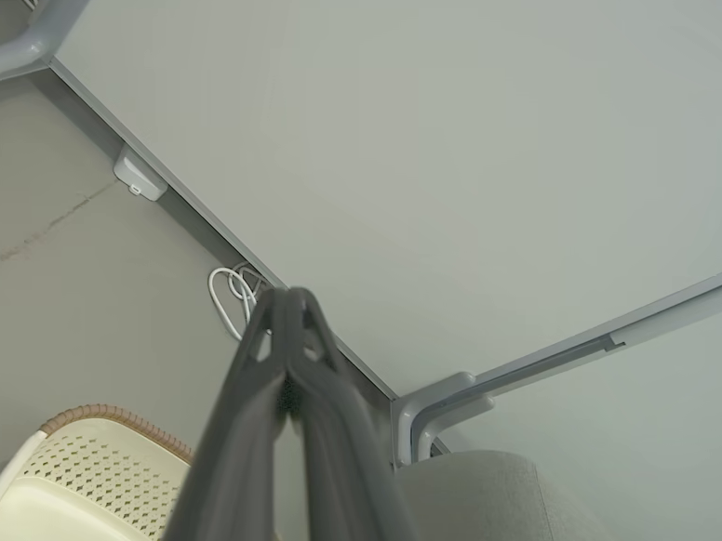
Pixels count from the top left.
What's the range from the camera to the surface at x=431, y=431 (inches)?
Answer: About 40.6 inches.
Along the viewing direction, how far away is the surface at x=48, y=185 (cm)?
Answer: About 61.3 centimeters.
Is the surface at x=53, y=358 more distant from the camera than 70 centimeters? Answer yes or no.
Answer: No.
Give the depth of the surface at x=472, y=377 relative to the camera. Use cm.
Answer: About 96.0 centimeters.
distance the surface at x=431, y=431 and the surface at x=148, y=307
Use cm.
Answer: About 67.5 centimeters.
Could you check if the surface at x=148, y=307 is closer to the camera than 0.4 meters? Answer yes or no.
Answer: No.
